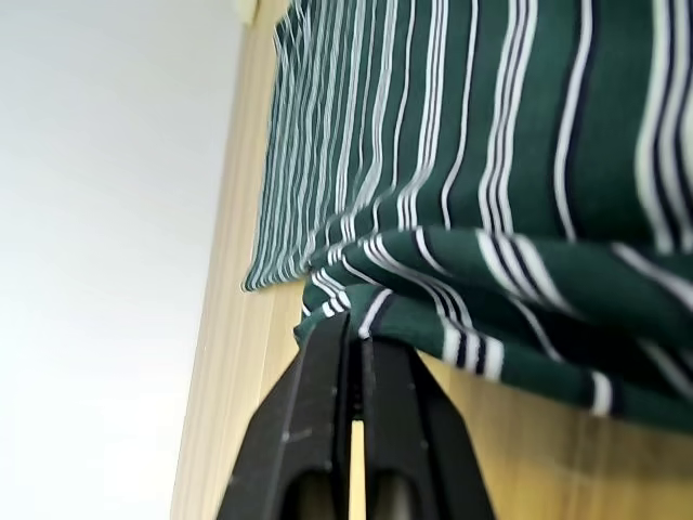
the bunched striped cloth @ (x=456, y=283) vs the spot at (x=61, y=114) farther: the spot at (x=61, y=114)
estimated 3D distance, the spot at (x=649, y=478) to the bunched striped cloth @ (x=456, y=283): 7 centimeters
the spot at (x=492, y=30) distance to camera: 12 centimeters
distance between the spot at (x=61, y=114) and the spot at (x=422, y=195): 69 centimeters
